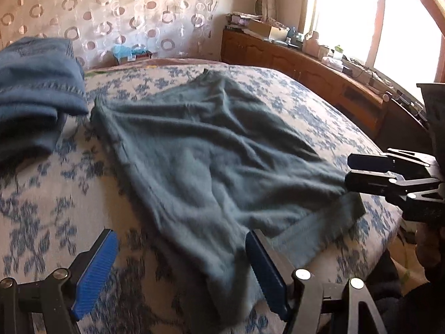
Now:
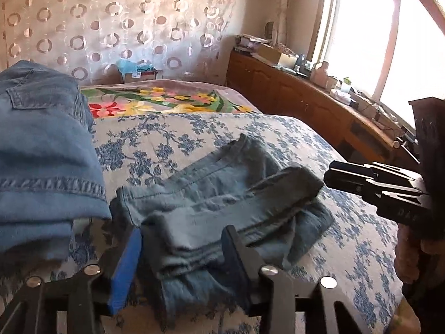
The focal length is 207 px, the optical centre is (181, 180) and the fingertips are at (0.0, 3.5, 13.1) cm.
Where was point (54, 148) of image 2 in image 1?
[51, 66]
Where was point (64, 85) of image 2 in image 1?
[59, 42]
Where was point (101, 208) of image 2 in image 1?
[81, 104]
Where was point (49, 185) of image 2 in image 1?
[45, 85]
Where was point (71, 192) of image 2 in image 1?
[59, 90]
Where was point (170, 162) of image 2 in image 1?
[146, 93]
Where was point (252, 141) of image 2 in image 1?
[214, 72]
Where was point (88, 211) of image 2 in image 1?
[71, 105]
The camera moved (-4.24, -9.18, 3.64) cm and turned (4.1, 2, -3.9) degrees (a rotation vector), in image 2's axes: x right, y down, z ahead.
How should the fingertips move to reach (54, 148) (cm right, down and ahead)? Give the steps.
Match in image 1: (51, 66)
Lens distortion: too large to triangulate
Depth ≈ 12.7 cm
Right of the camera ≈ -9.1 cm
Down from the camera ≈ -2.3 cm
Offset = (right, down, depth) - fingertips = (-9.1, -2.3, 12.7) - (0.0, 3.5, 13.1) = (-9.1, -5.8, -0.4) cm
Between the fingers? no
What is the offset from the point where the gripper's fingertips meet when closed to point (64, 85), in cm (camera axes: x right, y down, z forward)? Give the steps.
Match in image 1: (59, 42)
Lens distortion: too large to triangulate
Depth ≈ 17.8 cm
Right of the camera ≈ -12.5 cm
Down from the camera ≈ -10.1 cm
Offset = (right, down, depth) - fingertips = (-12.5, -10.1, 17.8) - (0.0, 3.5, 13.1) = (-12.5, -13.6, 4.7) cm
Between the fingers? no
